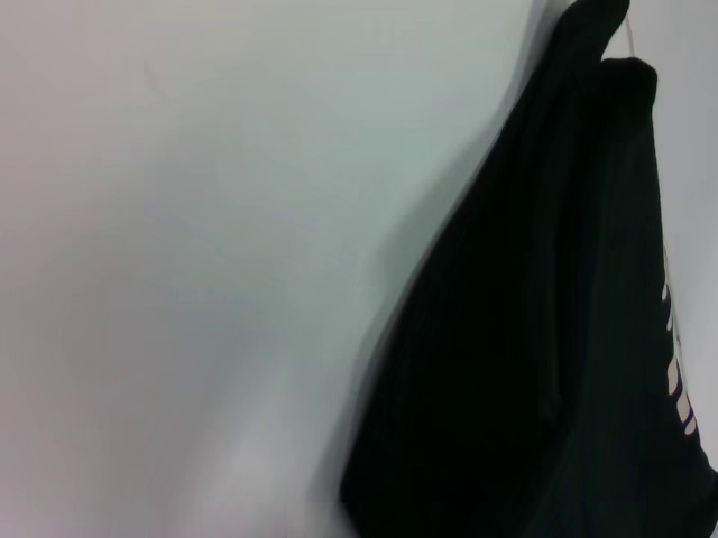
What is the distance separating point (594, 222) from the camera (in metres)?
0.23

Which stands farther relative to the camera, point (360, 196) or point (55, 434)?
point (360, 196)

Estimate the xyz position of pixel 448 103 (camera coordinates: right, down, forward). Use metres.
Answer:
(0.030, -0.053, 0.212)

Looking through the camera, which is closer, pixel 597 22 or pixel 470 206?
pixel 470 206

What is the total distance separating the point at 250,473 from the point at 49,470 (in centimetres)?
4.9

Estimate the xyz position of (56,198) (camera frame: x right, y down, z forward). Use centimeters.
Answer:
(-4.7, -1.2, 11.0)

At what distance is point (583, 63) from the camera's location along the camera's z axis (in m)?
0.27

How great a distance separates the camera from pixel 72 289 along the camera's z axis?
0.373 ft

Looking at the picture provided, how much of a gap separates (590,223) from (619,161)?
3.6 centimetres

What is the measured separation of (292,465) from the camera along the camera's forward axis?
16.4 cm

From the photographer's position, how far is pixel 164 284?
0.13 m

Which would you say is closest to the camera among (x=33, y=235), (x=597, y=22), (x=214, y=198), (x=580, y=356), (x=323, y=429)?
(x=33, y=235)

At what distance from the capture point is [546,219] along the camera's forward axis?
220mm

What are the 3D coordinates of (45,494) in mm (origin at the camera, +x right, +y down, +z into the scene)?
(-50, 36, 113)

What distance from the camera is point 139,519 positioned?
129 millimetres

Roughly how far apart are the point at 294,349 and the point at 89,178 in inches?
2.56

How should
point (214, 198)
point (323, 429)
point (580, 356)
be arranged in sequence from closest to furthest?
1. point (214, 198)
2. point (323, 429)
3. point (580, 356)

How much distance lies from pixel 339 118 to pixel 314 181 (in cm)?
1.8

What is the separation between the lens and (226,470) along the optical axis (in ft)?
0.48

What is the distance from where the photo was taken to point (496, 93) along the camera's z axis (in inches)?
9.42

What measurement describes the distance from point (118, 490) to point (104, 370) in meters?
0.02
